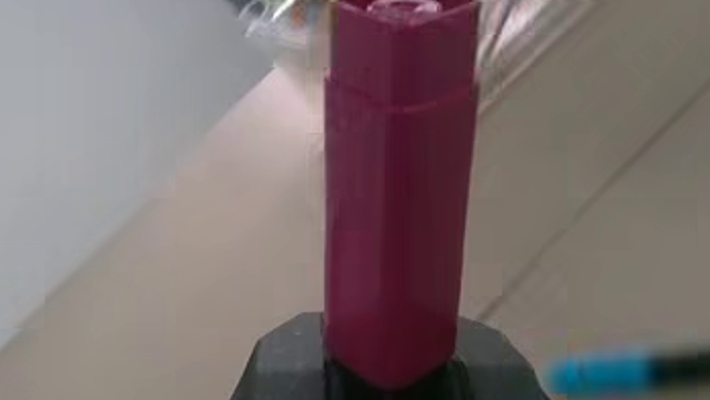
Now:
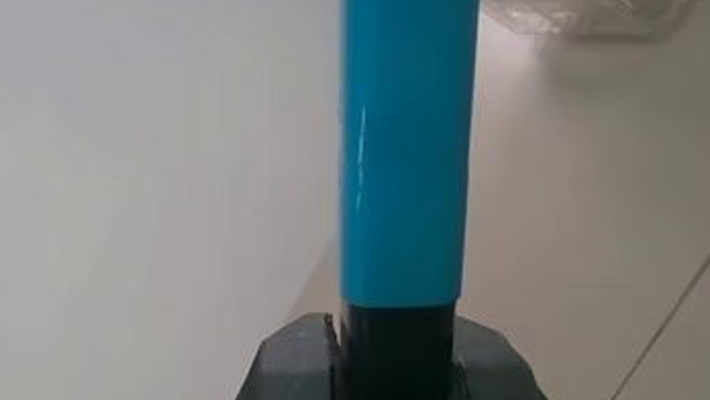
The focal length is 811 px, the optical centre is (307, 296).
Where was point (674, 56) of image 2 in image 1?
hidden
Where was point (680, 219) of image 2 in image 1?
hidden
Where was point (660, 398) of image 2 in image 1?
out of view
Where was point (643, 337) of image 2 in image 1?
out of view
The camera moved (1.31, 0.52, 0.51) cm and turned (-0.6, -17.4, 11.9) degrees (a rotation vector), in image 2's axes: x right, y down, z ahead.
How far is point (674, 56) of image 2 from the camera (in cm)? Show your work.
In image 1: hidden, so can't triangulate
Estimated depth ≈ 34.9 cm
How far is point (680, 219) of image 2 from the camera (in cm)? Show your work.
In image 1: hidden, so can't triangulate
Estimated depth ≈ 29.1 cm
